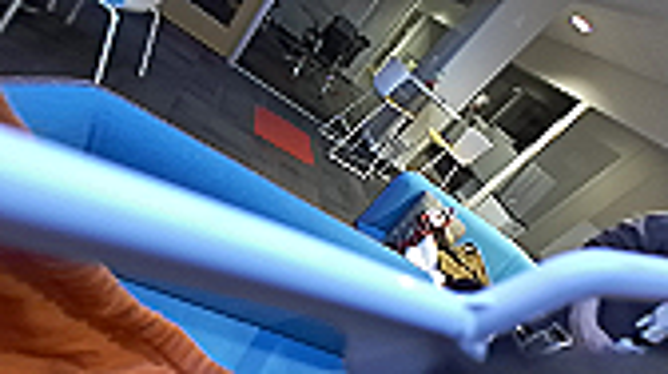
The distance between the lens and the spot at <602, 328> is 91.5 centimetres.
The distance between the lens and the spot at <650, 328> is 74.3 centimetres.
